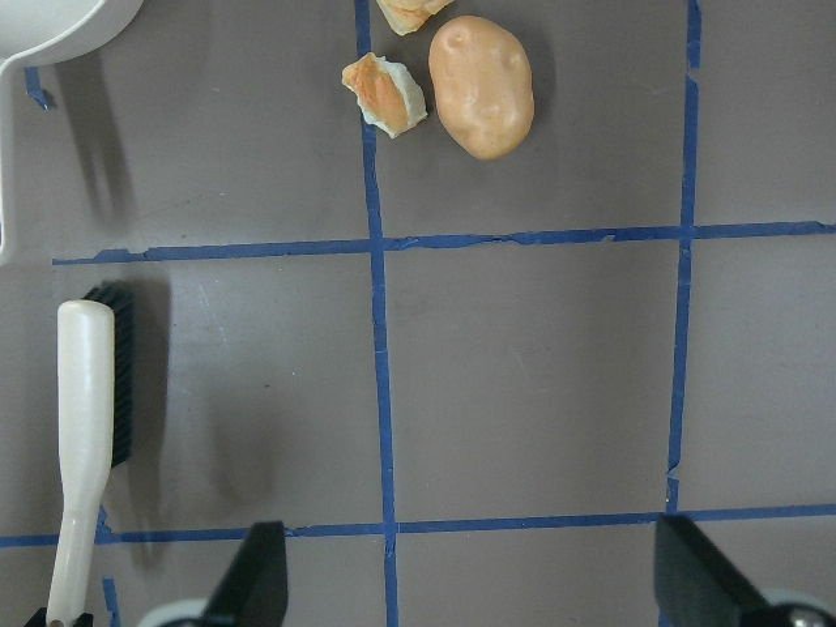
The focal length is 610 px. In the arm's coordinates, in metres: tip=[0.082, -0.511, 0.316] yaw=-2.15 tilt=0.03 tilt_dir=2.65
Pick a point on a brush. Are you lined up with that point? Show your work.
Brush: at (94, 323)
Going straight down, the gripper lands at: (436, 331)
Offset right in the picture ~ -0.247 m
Offset up in the picture ~ 0.018 m
Picture right, in the arm's axes = (cos(yaw), sin(yaw)) = (cos(-2.15), sin(-2.15)) = (-0.547, -0.837)
Picture up, in the arm's axes = (-sin(yaw), cos(yaw)) = (0.837, -0.547)
Move = offset right * picture right + offset up * picture up = -0.247 * (-0.547, -0.837) + 0.018 * (0.837, -0.547) = (0.150, 0.197) m
New position = tip + move = (0.082, -0.511) + (0.150, 0.197) = (0.232, -0.314) m
Length of the move = sqrt(0.150**2 + 0.197**2) = 0.248 m
Lined up (within 0.02 m)? 0.248 >= 0.02, so no
